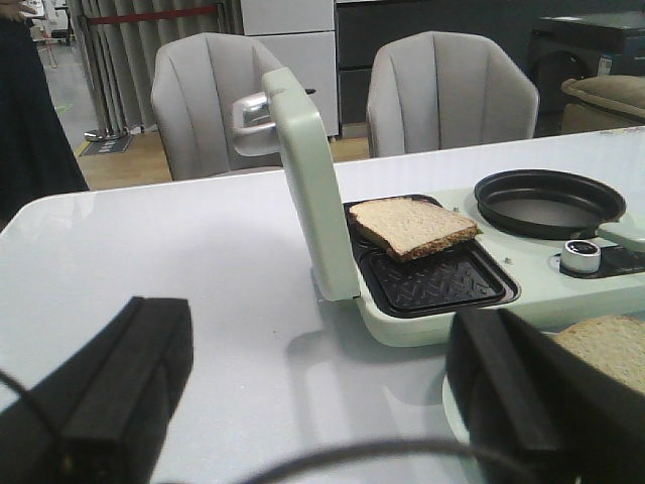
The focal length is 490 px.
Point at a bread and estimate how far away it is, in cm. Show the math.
Position in the image: (410, 227)
Endpoints: (362, 233), (473, 221)
Apparent size = √((473 − 362)² + (233 − 221)²) = 112 px
Actual size ≈ 12.2 cm
Distance from the camera = focal length × actual size / apparent size = 490 × 12.2 / 112 = 53.4 cm
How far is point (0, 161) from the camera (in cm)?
186.9
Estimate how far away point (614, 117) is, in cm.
164.5
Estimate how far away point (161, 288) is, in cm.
60.1
